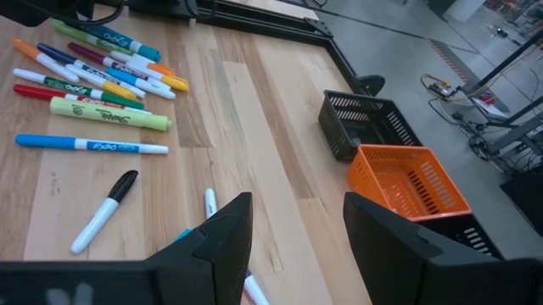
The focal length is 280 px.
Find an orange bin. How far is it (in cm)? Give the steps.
Pixel: (396, 174)
Endpoints: (348, 181), (454, 185)
Size in pixels = √((454 − 348)² + (185 − 181)²) = 106 px
Physical size ≈ 15.8 cm
Distance from the camera = focal length × physical size / size in pixels = 280 × 15.8 / 106 = 41.7 cm
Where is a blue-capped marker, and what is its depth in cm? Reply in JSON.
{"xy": [27, 140], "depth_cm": 26.1}
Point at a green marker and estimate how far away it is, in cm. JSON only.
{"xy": [74, 88], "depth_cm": 31.6}
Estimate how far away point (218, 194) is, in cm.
31.4
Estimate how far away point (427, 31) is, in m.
4.252
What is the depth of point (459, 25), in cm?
460.1
